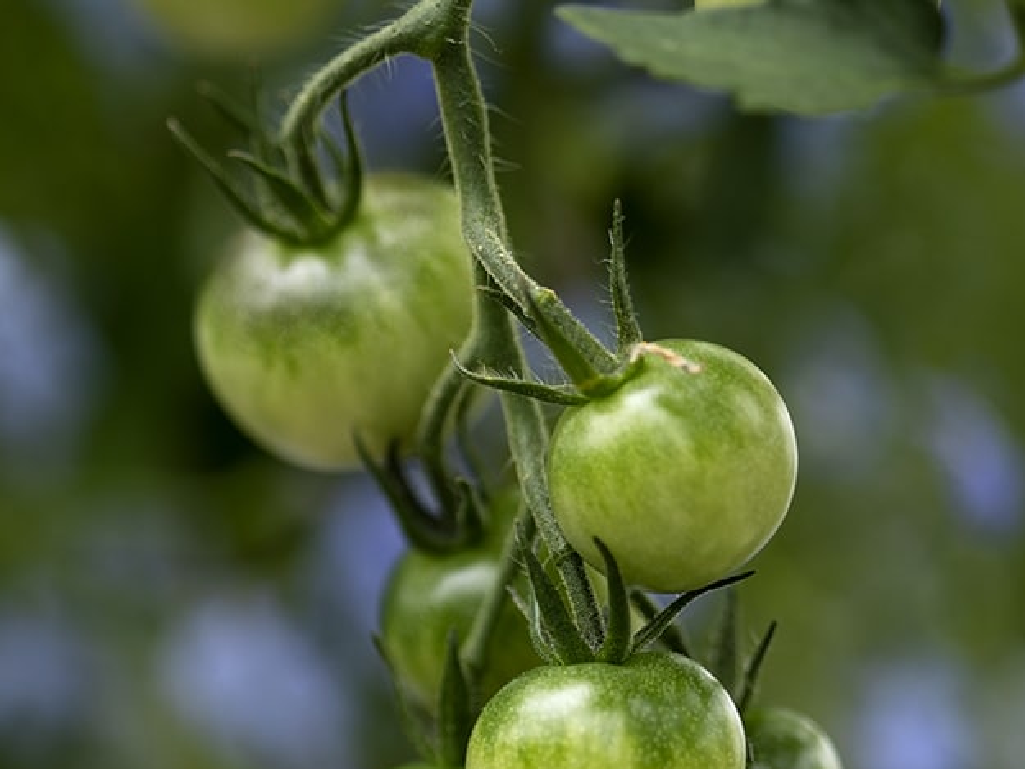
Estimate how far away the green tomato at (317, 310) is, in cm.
78.9
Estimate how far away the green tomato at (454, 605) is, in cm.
78.6
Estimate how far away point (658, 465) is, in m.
0.738
